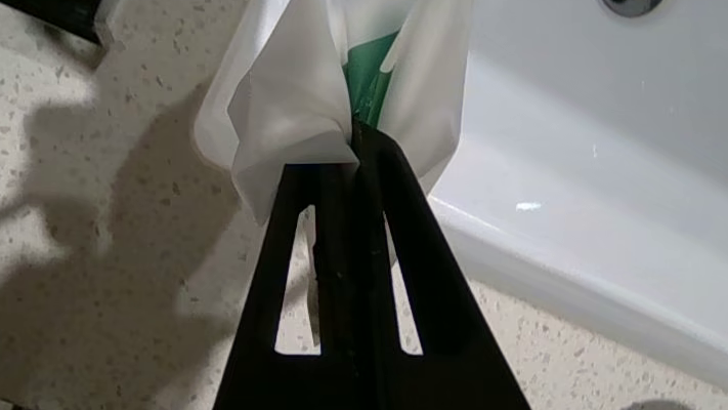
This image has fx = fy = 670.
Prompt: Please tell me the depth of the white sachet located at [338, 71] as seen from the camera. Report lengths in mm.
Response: Maybe 128 mm.

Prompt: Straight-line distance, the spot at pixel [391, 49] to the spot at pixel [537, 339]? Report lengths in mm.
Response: ~236 mm

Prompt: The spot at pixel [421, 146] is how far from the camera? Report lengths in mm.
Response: Somewhere near 141 mm.

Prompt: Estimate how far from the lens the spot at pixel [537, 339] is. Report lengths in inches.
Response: That's 13.3 in.

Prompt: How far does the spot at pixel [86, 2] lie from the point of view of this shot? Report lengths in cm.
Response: It's about 23.7 cm away.

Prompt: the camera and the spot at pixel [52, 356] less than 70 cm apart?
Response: yes

